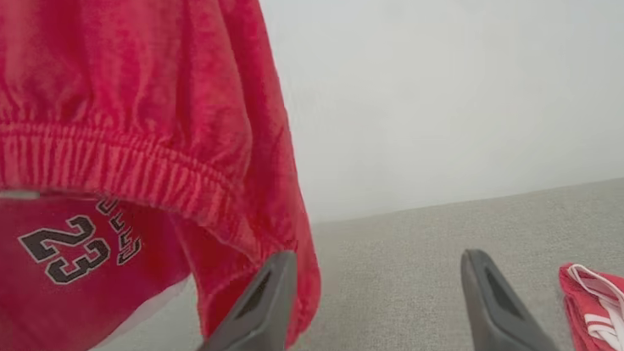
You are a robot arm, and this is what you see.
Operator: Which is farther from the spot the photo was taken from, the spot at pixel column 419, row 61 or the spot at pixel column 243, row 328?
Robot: Between the spot at pixel column 419, row 61 and the spot at pixel column 243, row 328, the more distant from the lens is the spot at pixel column 419, row 61.
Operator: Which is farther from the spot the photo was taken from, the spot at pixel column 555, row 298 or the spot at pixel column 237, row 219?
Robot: Between the spot at pixel column 555, row 298 and the spot at pixel column 237, row 219, the more distant from the lens is the spot at pixel column 555, row 298.
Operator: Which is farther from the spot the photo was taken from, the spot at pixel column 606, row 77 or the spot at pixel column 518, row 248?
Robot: Between the spot at pixel column 606, row 77 and the spot at pixel column 518, row 248, the more distant from the lens is the spot at pixel column 606, row 77.
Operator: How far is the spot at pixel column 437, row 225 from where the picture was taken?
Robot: The camera is separated from the spot at pixel column 437, row 225 by 432 mm.
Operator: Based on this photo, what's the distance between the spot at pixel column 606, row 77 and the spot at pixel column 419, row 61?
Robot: The segment joining the spot at pixel column 606, row 77 and the spot at pixel column 419, row 61 has a length of 259 mm.
